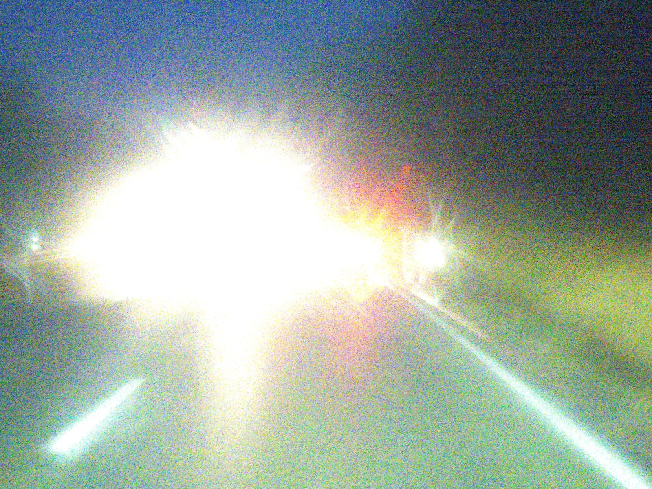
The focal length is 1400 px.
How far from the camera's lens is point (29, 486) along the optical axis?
7.86 m

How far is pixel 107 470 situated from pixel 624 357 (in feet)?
26.0

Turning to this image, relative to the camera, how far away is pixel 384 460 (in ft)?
28.2

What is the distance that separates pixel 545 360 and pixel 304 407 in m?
4.33

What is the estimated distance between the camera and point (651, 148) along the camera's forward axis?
91.8ft

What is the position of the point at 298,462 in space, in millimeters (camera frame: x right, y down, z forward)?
(-175, 1363, 8808)

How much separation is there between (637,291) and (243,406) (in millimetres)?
8844

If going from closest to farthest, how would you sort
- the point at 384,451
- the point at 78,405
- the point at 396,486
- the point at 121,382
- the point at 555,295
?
the point at 396,486 < the point at 384,451 < the point at 78,405 < the point at 121,382 < the point at 555,295

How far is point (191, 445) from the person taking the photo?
9510mm

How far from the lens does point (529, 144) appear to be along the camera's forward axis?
148 feet

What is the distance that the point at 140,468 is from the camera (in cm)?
868

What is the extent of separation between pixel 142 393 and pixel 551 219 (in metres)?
27.2

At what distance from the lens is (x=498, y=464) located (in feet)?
28.6

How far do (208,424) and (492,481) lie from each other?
9.06 ft

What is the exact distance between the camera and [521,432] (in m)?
9.94

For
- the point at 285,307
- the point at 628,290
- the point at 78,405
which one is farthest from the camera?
the point at 285,307

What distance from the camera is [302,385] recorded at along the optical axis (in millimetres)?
12689

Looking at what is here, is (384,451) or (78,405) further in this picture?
(78,405)

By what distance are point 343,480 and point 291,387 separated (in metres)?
4.43

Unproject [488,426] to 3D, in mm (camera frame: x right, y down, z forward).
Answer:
(1214, 1345, 10394)

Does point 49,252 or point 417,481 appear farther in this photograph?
point 49,252

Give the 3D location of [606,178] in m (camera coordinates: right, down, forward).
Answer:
(7.32, -1.70, 36.29)

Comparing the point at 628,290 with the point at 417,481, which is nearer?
the point at 417,481
